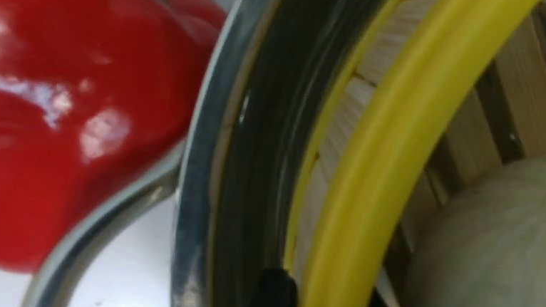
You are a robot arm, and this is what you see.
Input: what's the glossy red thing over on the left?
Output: it looks like a red bell pepper.
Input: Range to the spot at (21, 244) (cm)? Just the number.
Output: 15.3
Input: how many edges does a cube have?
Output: twelve edges
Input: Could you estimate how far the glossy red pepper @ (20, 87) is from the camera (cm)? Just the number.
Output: 13.0
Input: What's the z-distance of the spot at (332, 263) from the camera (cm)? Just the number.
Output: 8.8
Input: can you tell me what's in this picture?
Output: it's a blurry close-up of a shiny red thing beside a curved metal rim, with a yellow band, wooden slats and a pale rounded thing on the right.
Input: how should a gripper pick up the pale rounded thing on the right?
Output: gently, without squeezing hard
